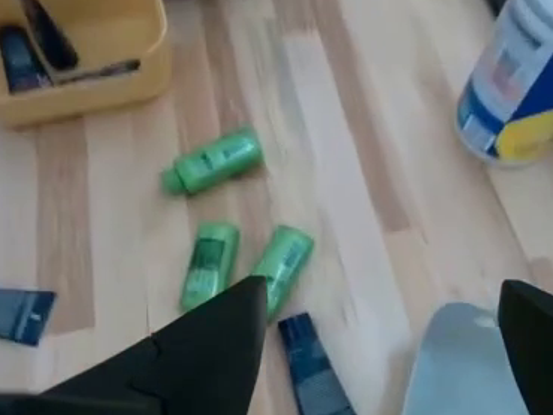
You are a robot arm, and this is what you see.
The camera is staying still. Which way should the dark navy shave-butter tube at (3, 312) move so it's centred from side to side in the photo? right
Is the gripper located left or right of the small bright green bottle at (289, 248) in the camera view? right
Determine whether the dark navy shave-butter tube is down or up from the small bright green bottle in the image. down
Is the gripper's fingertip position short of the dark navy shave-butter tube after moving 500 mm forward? nope
